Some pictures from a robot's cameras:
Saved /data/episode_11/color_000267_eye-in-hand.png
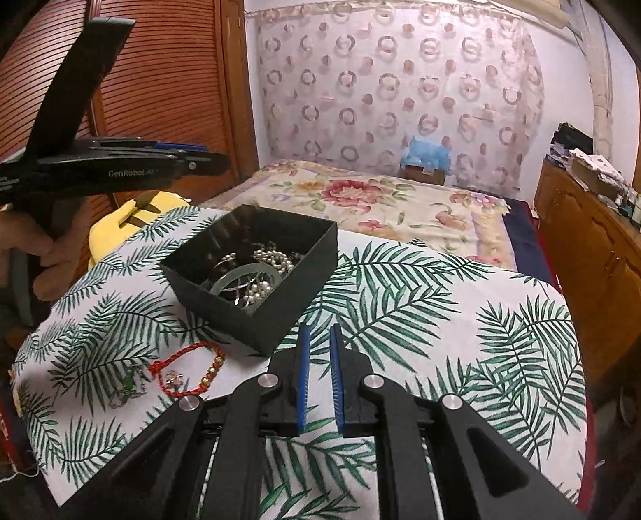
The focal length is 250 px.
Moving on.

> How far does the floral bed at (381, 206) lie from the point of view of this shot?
About 1.028 meters
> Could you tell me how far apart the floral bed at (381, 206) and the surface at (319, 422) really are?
About 0.977 meters
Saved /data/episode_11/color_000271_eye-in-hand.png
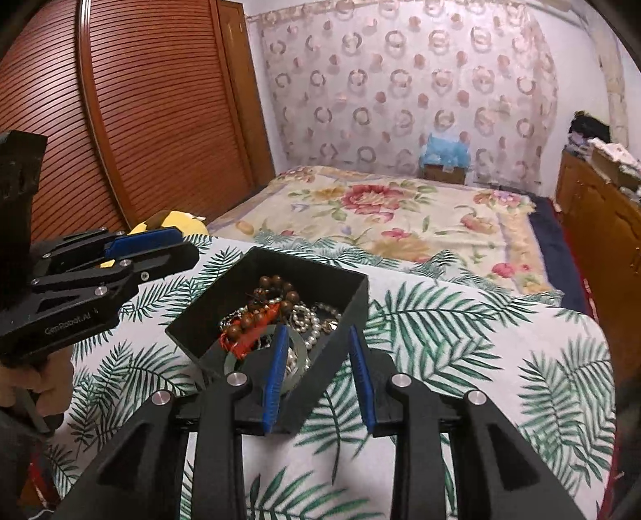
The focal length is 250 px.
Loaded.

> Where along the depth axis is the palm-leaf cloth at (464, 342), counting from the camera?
About 0.193 meters
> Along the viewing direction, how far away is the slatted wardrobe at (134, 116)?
About 0.626 meters
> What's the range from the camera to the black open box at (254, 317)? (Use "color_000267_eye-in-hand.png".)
About 0.158 meters
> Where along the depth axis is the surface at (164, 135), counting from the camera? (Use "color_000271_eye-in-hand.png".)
About 0.774 meters
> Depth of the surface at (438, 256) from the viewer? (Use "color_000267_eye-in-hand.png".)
About 0.276 meters
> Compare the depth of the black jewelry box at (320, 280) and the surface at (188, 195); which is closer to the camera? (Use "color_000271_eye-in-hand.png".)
The black jewelry box at (320, 280)
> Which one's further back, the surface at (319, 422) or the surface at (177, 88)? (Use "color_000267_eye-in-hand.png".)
The surface at (177, 88)
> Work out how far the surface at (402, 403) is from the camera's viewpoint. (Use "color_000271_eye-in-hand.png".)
About 0.069 meters
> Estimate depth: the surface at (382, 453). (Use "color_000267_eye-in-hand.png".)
About 0.050 meters
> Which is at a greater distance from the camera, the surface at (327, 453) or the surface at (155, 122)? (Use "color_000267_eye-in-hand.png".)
The surface at (155, 122)
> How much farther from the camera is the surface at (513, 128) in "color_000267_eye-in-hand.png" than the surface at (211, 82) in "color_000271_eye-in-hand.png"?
0.369 meters
